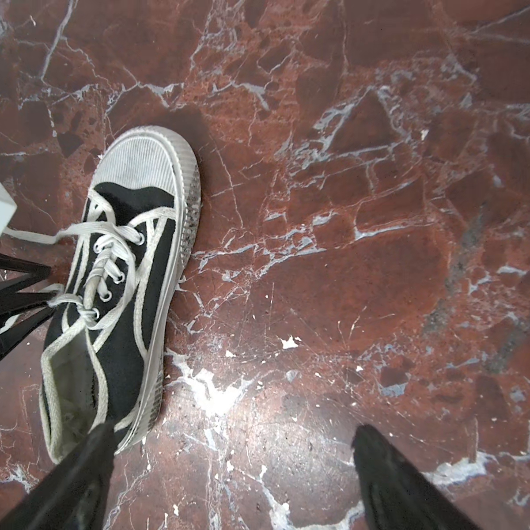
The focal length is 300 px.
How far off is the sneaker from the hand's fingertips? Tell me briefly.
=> 0.160 m.
